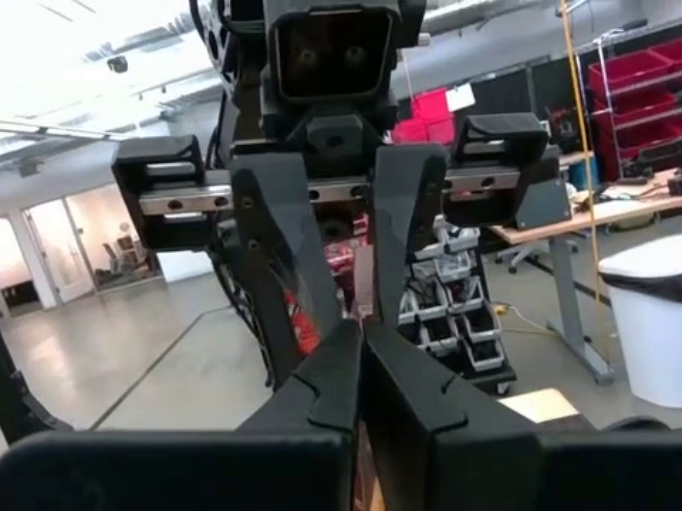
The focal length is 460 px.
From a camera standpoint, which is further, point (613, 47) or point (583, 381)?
point (613, 47)

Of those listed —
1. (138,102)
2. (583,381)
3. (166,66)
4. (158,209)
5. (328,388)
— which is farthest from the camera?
(138,102)

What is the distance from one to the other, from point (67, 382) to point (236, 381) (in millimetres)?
1840

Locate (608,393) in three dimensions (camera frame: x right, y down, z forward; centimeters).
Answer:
(117.5, 61.1, 207.8)

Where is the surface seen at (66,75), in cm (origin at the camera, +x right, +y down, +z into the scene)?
(-253.7, -165.8, 405.2)

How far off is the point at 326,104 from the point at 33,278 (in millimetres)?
5542

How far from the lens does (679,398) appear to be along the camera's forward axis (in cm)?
189.6

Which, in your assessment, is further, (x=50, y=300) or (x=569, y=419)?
(x=50, y=300)

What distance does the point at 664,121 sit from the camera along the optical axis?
4346 millimetres

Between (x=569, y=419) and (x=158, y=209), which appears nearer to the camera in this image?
(x=158, y=209)

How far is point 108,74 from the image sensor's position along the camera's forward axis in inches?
168.21

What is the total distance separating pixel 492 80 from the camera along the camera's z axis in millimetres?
4697

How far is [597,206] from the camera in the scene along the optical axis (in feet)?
7.112

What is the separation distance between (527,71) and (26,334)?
20.075 ft

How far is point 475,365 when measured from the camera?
2.219 metres

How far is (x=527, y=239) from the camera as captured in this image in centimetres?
207.4

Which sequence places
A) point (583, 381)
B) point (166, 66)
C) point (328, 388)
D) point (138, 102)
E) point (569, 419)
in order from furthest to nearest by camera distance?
1. point (138, 102)
2. point (166, 66)
3. point (583, 381)
4. point (569, 419)
5. point (328, 388)

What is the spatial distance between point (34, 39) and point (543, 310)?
4413 millimetres

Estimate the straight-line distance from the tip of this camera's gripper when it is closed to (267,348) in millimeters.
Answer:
446

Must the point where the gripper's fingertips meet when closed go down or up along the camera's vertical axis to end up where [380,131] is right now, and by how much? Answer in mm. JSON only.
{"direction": "up", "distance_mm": 75}

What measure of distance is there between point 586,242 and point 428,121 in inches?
95.14

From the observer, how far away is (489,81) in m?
4.698

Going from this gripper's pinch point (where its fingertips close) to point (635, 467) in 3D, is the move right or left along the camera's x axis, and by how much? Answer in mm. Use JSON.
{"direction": "right", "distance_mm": 19}

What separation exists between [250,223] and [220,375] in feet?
10.483

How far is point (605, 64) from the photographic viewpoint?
4.504 meters

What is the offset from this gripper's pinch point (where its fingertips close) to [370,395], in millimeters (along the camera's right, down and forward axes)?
(2, 8, -20)

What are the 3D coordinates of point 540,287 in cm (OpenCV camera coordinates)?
(147.2, 23.8, 348.9)
